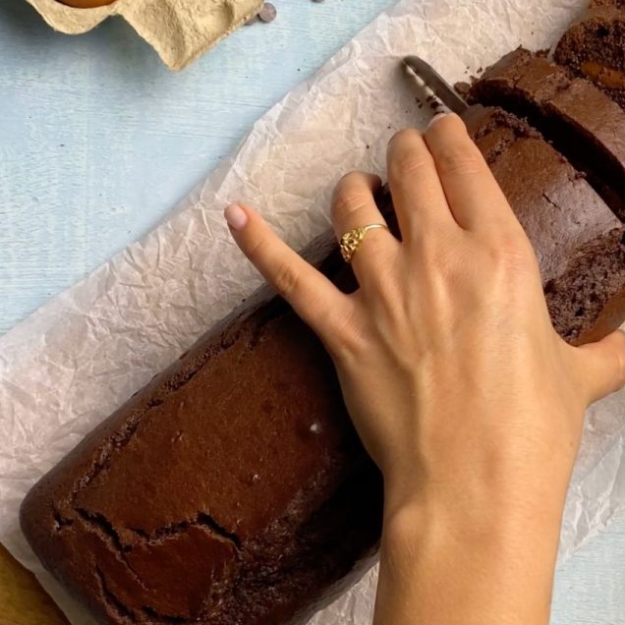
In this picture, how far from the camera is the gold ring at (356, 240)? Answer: about 44.9 centimetres
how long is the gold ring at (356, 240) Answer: about 1.8 centimetres
